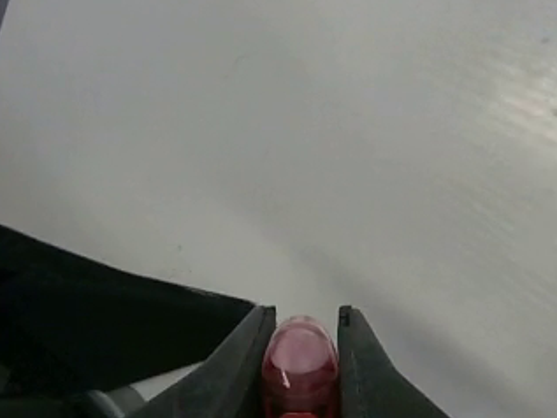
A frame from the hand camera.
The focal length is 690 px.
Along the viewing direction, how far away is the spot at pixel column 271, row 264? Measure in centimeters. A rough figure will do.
34 centimeters
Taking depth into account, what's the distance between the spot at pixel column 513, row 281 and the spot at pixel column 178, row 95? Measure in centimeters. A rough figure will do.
22 centimeters
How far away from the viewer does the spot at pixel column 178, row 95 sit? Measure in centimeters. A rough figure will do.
40 centimeters
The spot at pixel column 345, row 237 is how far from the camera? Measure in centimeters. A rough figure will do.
31 centimeters
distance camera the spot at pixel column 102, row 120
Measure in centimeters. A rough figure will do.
44 centimeters
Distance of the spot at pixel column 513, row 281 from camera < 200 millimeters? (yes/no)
No
